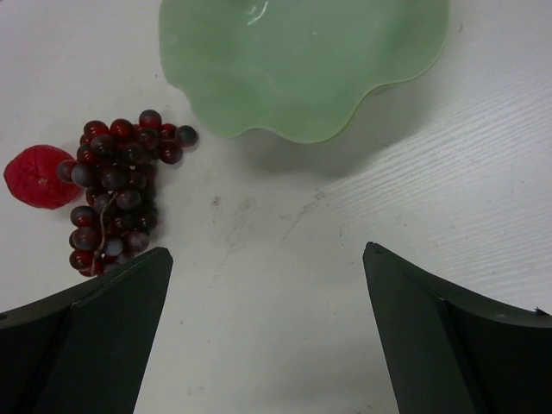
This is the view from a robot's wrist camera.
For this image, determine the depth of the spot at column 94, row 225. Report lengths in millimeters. The spot at column 94, row 225 has a depth from the camera of 290 millimeters.
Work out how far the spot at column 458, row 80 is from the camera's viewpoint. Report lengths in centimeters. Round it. The distance between the lens and the spot at column 458, row 80 is 24 centimeters.
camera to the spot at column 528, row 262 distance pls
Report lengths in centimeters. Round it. Looking through the camera, the spot at column 528, row 262 is about 22 centimeters away.
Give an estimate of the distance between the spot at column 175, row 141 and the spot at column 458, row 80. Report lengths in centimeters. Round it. Measured point to point, the spot at column 175, row 141 and the spot at column 458, row 80 are 24 centimeters apart.
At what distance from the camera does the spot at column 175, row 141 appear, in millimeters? The depth of the spot at column 175, row 141 is 319 millimeters.
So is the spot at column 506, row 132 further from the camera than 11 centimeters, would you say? yes
